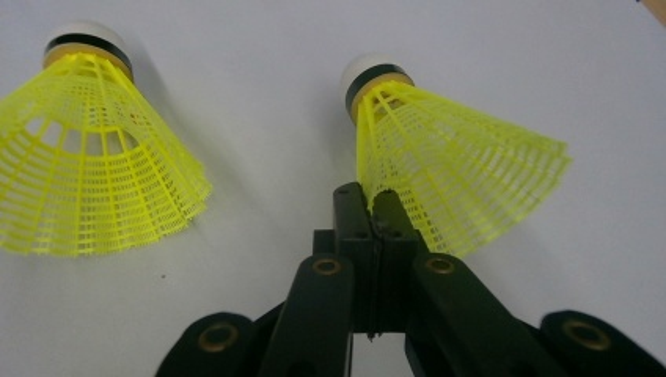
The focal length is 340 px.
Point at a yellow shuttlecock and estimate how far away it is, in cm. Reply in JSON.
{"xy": [104, 186], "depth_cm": 12.4}
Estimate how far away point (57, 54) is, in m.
0.112
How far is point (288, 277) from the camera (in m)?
0.130
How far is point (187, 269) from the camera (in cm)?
12.5
